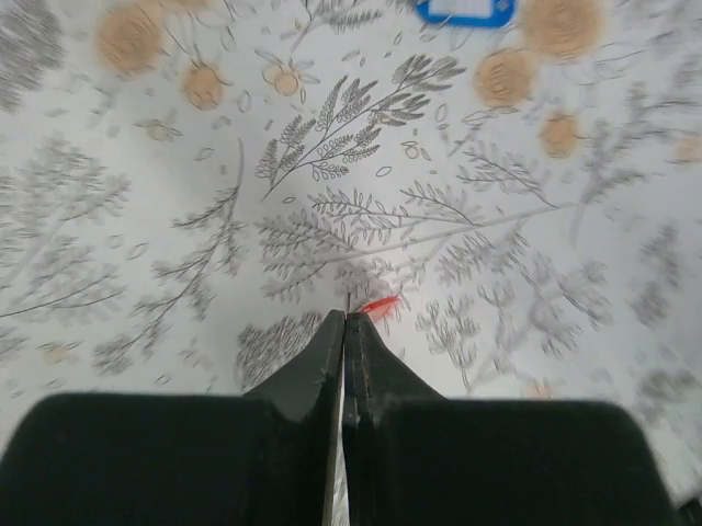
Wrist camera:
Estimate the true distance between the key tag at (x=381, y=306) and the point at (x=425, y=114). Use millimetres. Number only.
95

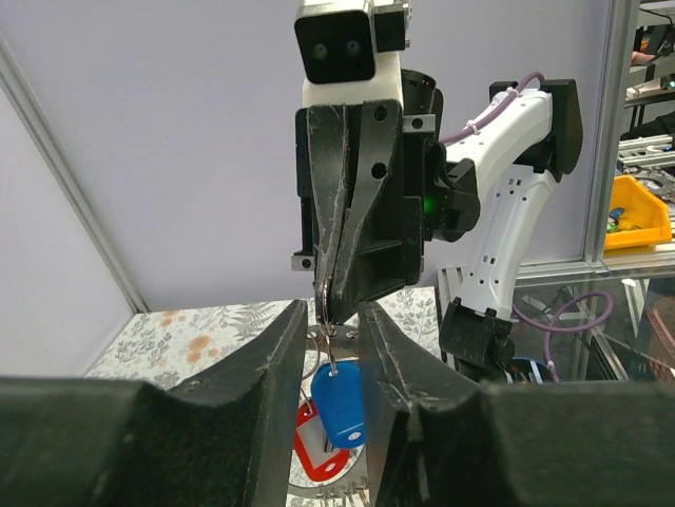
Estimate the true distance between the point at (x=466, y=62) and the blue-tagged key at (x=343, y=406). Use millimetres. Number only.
663

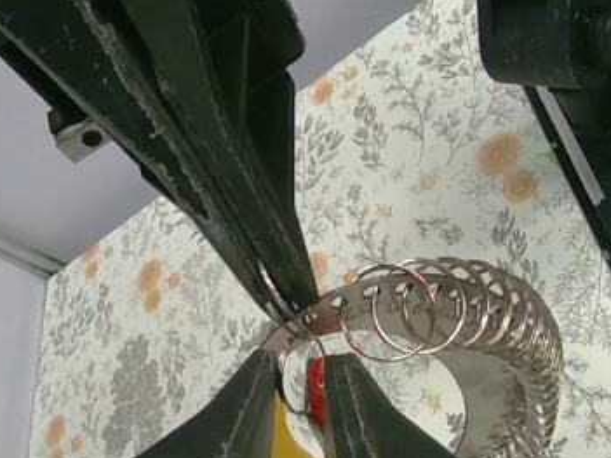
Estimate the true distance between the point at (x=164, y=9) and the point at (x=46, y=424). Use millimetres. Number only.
808

